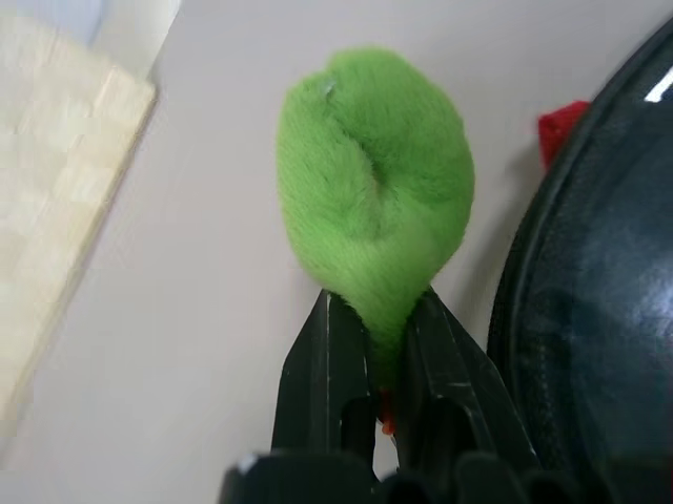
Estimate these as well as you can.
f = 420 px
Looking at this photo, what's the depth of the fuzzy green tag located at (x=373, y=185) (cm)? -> Somewhere near 7.7 cm.
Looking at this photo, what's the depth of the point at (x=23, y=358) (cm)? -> Somewhere near 28.5 cm.
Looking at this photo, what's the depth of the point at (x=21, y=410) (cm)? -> Somewhere near 29.0 cm.
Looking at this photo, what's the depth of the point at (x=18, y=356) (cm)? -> Somewhere near 28.1 cm.
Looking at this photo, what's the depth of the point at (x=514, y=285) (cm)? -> Somewhere near 10.4 cm.
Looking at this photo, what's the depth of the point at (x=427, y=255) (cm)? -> Somewhere near 7.6 cm.
